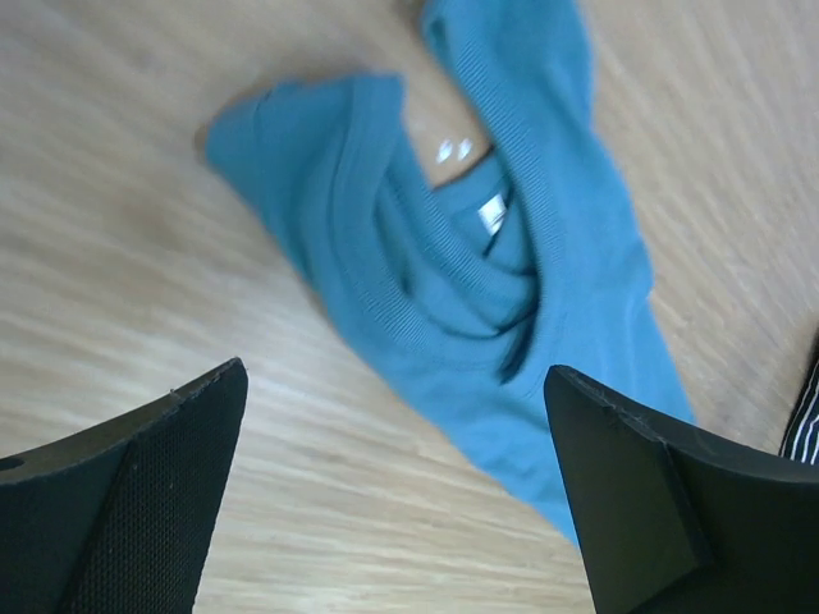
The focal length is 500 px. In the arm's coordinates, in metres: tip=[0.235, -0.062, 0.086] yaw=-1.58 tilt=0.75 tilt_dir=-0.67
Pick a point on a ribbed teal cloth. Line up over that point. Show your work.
Ribbed teal cloth: at (458, 306)
Spot straight below the gripper: (315, 308)
Offset right in the image ≈ 0.063 m
Offset up in the image ≈ -0.005 m
Image right, in the arm's axes = (cos(yaw), sin(yaw)) = (cos(-1.58), sin(-1.58)) = (-0.009, -1.000)
Image up, in the arm's axes = (-sin(yaw), cos(yaw)) = (1.000, -0.009)
Move = offset right × image right + offset up × image up = 0.063 × (-0.009, -1.000) + (-0.005) × (1.000, -0.009) = (-0.006, -0.063) m
Target = tip + move = (0.235, -0.062) + (-0.006, -0.063) = (0.229, -0.125) m
Distance to move = √((-0.006)² + (-0.063)²) = 0.063 m
Lined up before the move (within 0.02 m)? 0.063 ≥ 0.02, so no
